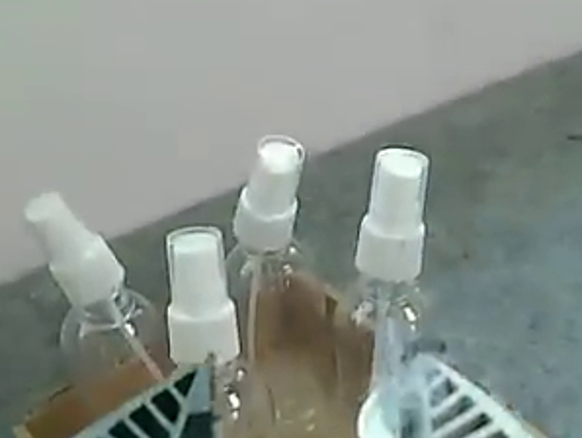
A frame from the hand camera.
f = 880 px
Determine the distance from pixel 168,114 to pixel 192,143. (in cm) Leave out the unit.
2.7

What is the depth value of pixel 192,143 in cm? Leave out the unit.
53.5

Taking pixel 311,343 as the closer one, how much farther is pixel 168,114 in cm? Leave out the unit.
10.5

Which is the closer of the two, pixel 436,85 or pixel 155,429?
pixel 155,429

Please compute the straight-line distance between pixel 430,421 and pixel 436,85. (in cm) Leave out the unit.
52.9

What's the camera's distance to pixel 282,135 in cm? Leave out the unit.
56.9

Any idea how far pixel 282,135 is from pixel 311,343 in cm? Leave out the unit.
19.4

